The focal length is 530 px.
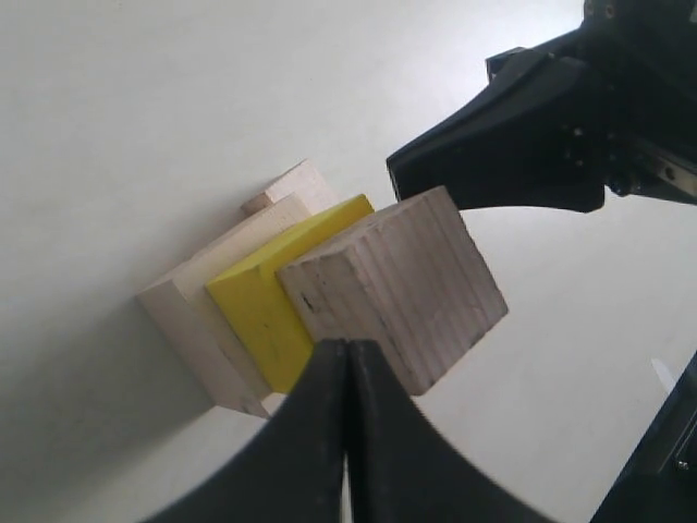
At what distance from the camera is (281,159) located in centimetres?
36.3

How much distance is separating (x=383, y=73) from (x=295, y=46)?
7.7 cm

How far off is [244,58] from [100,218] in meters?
0.143

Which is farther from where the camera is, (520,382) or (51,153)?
(520,382)

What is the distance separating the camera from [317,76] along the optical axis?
39.0 cm

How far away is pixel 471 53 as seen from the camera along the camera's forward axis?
482 millimetres

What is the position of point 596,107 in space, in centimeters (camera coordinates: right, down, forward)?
(8.6, -4.5, 18.7)

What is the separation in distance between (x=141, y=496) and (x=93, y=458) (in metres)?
0.033

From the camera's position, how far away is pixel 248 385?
24.5 centimetres

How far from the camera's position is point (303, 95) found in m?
0.381

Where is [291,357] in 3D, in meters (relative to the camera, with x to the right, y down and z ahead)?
(-0.022, 0.048, 0.214)

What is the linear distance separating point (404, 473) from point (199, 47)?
331mm

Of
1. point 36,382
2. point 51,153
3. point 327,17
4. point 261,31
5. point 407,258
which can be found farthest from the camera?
point 327,17

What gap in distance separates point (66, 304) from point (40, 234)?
39 mm

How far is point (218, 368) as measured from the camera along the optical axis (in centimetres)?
26.5

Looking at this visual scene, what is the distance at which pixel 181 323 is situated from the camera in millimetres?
268

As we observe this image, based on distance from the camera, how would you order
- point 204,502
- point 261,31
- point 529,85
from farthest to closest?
point 261,31
point 529,85
point 204,502

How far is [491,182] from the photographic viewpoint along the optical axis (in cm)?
20.9

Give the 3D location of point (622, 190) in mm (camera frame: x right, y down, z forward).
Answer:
(105, -18, 207)

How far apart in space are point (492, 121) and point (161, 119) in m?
0.210

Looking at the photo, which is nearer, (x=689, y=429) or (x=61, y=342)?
(x=61, y=342)

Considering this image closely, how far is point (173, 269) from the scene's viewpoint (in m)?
0.301

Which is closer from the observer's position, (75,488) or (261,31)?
(75,488)
